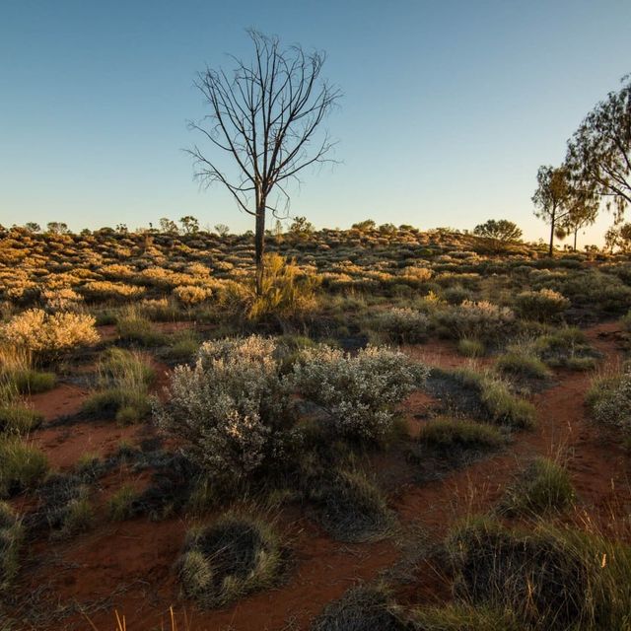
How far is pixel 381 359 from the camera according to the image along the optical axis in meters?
5.37

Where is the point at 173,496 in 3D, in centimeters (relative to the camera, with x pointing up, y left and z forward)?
(-172, 136, 382)

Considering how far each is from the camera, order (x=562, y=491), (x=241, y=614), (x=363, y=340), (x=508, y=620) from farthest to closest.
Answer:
(x=363, y=340)
(x=562, y=491)
(x=241, y=614)
(x=508, y=620)

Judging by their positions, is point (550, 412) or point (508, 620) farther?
point (550, 412)

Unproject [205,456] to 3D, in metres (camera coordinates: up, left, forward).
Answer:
(-1.35, 1.05, 3.84)

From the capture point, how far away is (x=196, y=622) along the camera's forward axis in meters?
2.47

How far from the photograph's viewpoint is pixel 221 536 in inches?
124

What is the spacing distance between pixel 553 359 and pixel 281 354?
5.37 m

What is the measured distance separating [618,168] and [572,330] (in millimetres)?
18163

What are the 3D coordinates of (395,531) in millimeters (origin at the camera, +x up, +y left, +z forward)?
(-1781, -661, 3303)

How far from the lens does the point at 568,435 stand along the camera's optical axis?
5.01 m

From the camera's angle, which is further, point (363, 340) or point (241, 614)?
point (363, 340)

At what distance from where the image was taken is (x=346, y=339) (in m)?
9.91

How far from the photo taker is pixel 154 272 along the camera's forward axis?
65.3ft

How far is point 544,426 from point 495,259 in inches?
968

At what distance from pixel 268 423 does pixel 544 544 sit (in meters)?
2.73

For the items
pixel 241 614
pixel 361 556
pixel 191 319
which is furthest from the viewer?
pixel 191 319

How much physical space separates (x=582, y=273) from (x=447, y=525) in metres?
20.6

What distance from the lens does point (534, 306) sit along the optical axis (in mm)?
12352

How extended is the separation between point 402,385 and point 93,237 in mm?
42474

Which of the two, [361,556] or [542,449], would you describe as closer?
[361,556]

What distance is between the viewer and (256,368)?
16.0 feet

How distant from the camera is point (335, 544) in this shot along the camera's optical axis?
3.23 meters
